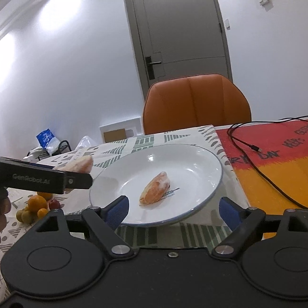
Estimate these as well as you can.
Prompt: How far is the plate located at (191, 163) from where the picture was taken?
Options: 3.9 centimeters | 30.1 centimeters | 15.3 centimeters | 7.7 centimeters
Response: 30.1 centimeters

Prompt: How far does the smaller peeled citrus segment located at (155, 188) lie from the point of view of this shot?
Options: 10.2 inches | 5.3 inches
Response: 10.2 inches

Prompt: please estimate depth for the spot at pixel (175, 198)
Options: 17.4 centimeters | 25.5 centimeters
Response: 25.5 centimeters

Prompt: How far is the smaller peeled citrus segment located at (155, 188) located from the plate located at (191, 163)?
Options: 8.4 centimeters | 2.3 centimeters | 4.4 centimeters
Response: 8.4 centimeters

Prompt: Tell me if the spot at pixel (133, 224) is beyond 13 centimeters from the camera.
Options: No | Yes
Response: Yes

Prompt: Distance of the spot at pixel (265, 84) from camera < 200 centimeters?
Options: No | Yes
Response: Yes

